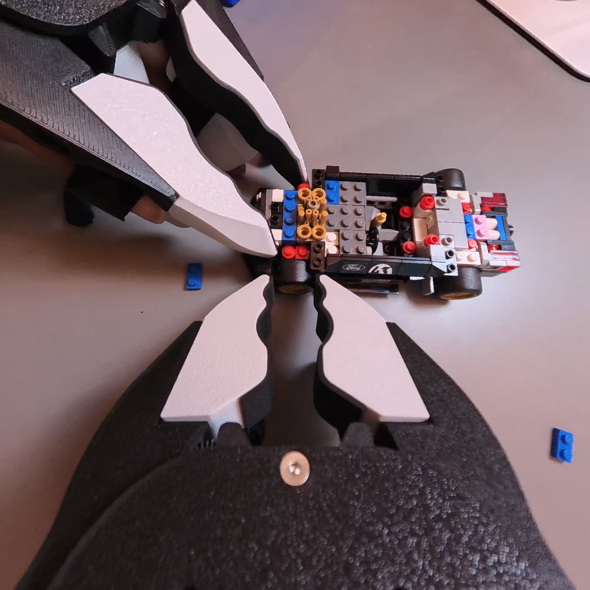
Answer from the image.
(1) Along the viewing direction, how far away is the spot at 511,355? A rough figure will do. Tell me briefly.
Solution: Depth: 15 centimetres.
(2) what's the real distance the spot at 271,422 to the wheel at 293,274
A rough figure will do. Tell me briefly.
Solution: About 8 centimetres.
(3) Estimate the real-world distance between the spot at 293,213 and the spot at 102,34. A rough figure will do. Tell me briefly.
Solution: Straight line: 9 centimetres.
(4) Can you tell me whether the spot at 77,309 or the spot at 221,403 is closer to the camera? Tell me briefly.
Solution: I'd say the spot at 221,403.
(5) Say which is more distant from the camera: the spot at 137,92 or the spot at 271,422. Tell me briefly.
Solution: I think the spot at 271,422.
